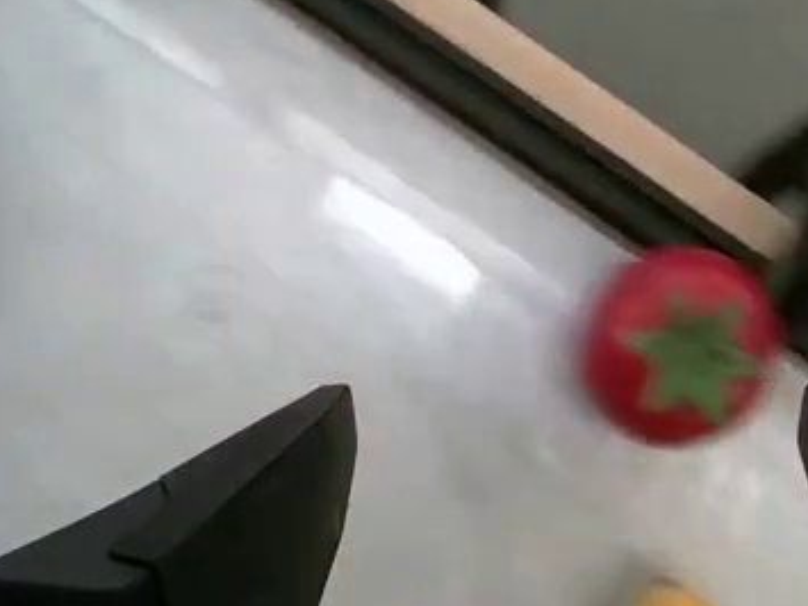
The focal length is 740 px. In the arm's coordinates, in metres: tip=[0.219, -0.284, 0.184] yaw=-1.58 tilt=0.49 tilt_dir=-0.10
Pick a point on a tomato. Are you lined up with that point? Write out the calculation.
Tomato: at (686, 345)
Where the gripper would land: (512, 399)
Error right in the image ≈ 0.053 m
Error up in the image ≈ 0.018 m
Image right, in the arm's axes = (cos(yaw), sin(yaw)) = (cos(-1.58), sin(-1.58)) = (-0.009, -1.000)
Image up, in the arm's axes = (-sin(yaw), cos(yaw)) = (1.000, -0.009)
Move = error right × image right + error up × image up = 0.053 × (-0.009, -1.000) + 0.018 × (1.000, -0.009) = (0.018, -0.053) m
Goal = tip + move = (0.219, -0.284) + (0.018, -0.053) = (0.237, -0.337) m
Length of the move = √(0.018² + (-0.053)²) = 0.056 m
Lined up (within 0.02 m)? 0.056 ≥ 0.02, so no
